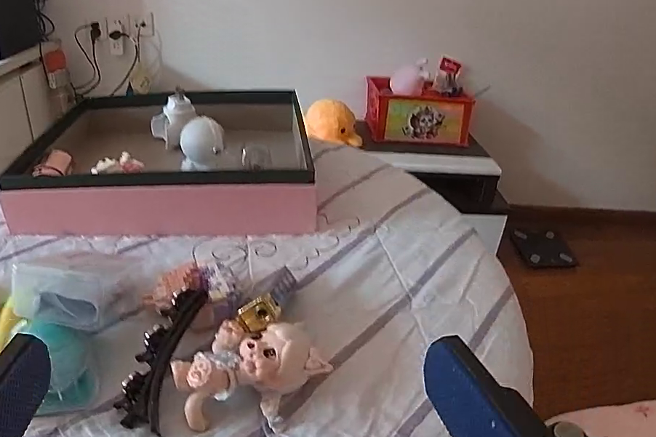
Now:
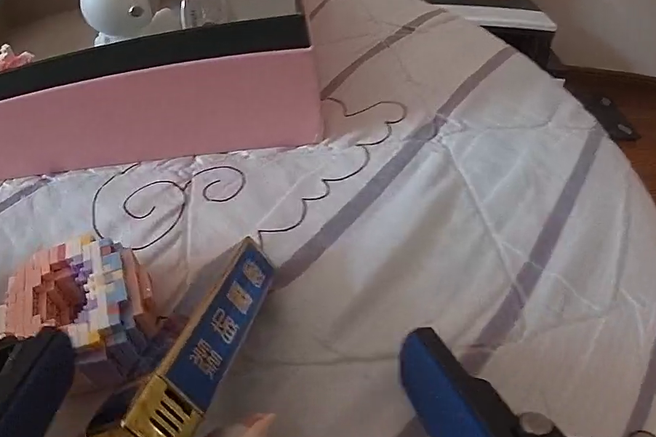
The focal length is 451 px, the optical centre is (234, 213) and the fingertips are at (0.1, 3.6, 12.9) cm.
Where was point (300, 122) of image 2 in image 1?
[305, 222]
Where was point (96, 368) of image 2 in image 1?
[221, 308]
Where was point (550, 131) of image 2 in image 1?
[438, 232]
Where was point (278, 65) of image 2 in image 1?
[297, 192]
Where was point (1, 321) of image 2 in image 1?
[163, 292]
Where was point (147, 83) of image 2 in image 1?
[223, 193]
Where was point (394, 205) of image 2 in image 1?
[351, 260]
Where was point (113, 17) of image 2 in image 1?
[203, 153]
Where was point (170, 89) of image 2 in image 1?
[236, 198]
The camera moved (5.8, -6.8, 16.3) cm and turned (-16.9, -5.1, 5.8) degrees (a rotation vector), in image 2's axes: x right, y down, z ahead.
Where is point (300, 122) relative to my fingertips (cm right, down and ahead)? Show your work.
In image 1: (305, 222)
Lens distortion: small
With the camera's turn undone = (305, 222) rotated by (16.9, 5.1, -5.8) degrees = (344, 75)
Shift in y = 75 − 122 = -47 px
Pixels from centre = 75 − 213 = -138 px
Depth = (focal length × move down − pixels from centre × move ahead) ÷ shift = (451 × (-6.8) − (-138) × 16.3) ÷ (-47) = (-3066.8 − (-2249.4)) ÷ (-47) = -817.4 ÷ (-47) = 17.4 cm
Right of the camera = (x − centre x) × depth ÷ focal length = (300 − 234) × 17.4 ÷ 451 = 2.5 cm
Down from the camera = (y − centre y) × depth ÷ focal length = (122 − 213) × 17.4 ÷ 451 = -3.5 cm
From the fingertips = (right, down, depth) − fingertips = (2.5, -3.5, 17.4) − (0.1, 3.6, 12.9) = (2.4, -7.1, 4.5) cm
If I closed now, would that point be between the fingertips? no
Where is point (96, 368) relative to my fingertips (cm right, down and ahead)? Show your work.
In image 1: (221, 308)
Lens distortion: large, but it mostly cancels out here
With the camera's turn undone = (221, 308) rotated by (16.9, 5.1, -5.8) degrees = (264, 172)
Shift in y = 172 − 368 = -196 px
Pixels from centre = 172 − 213 = -41 px
Depth = (focal length × move down − pixels from centre × move ahead) ÷ shift = (451 × (-6.8) − (-41) × 16.3) ÷ (-196) = (-3066.8 − (-668.3)) ÷ (-196) = -2398.5 ÷ (-196) = 12.2 cm
Right of the camera ≈ -4.0 cm
Down from the camera ≈ 4.5 cm
From the fingertips = (right, down, depth) − fingertips = (-4.0, 4.5, 12.2) − (0.1, 3.6, 12.9) = (-4.1, 0.9, -0.7) cm
If I closed now, would that point be between the fingertips? maybe
